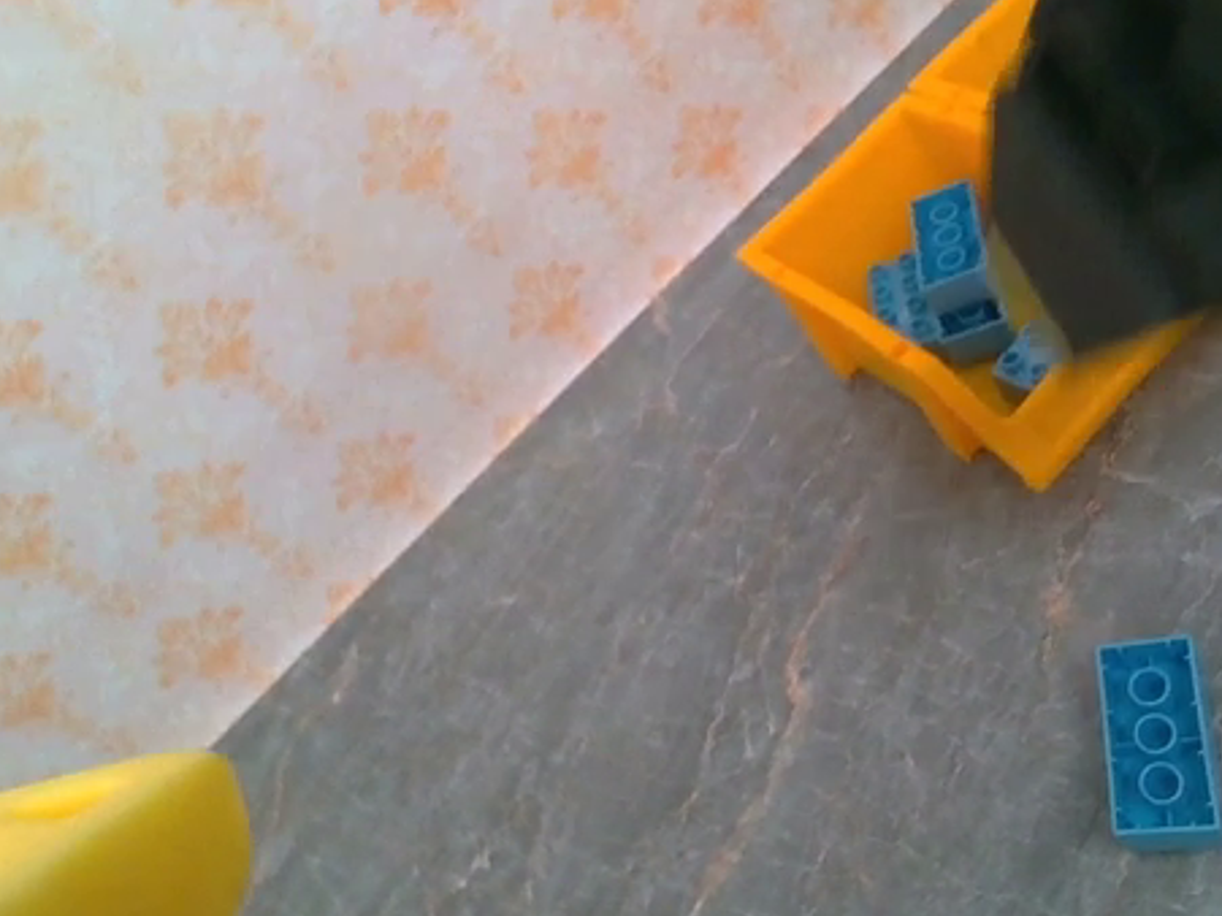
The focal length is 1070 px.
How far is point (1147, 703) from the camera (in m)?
0.35
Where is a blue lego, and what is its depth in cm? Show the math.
Pixel: (1158, 724)
Endpoints: (1150, 641), (1173, 848)
Span in pixels = √((1173 - 1150)² + (848 - 641)²) = 208 px
Real span ≈ 6.6 cm
Distance = focal length × real span / span in pixels = 1070 × 6.6 / 208 = 34.0 cm
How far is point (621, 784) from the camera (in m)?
0.46
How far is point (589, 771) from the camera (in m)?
0.47
